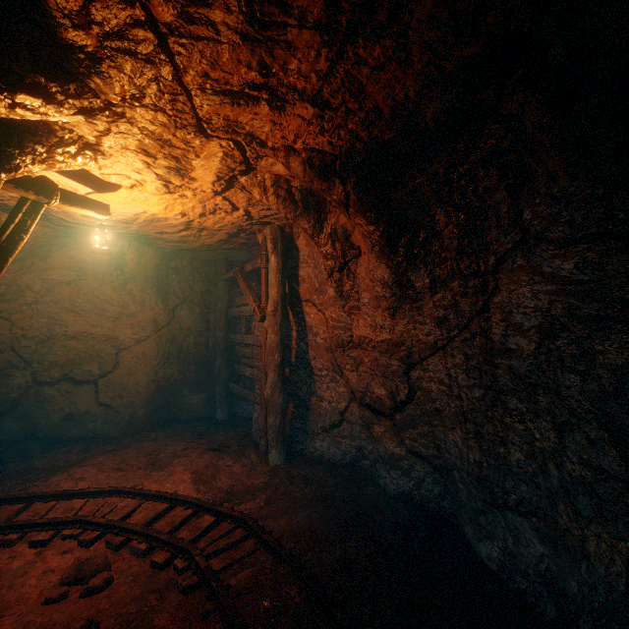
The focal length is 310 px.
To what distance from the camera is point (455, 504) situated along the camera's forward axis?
406 cm

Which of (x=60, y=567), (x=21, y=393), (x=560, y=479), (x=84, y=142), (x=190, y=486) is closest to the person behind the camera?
(x=560, y=479)

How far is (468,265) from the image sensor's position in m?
3.53

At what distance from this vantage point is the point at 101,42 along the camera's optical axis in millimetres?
2051

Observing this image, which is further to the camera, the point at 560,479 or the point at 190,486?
the point at 190,486

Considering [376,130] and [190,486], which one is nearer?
[376,130]

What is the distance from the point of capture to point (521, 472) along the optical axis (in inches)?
124

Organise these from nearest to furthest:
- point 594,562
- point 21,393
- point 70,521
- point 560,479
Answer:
point 594,562, point 560,479, point 70,521, point 21,393

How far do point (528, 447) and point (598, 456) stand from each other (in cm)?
64

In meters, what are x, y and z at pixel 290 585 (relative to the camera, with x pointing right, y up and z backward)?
(-0.23, -2.58, -3.00)

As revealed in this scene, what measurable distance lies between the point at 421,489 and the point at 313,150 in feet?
15.1

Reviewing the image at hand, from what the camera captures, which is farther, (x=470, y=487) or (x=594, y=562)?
(x=470, y=487)

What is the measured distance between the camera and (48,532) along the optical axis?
3.86m

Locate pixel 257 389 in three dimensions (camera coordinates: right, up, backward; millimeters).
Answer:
(-1353, -1770, -7402)

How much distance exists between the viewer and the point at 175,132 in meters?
3.04

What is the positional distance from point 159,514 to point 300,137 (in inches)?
197

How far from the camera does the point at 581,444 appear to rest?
2.64 m

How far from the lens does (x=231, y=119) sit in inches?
115

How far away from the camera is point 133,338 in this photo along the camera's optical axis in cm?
784

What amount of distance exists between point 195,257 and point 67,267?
9.46 feet

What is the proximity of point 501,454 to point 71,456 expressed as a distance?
7.70 metres

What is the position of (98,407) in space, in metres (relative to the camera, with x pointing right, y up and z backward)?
(-5.13, -2.21, -7.48)

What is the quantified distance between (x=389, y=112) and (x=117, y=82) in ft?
7.17
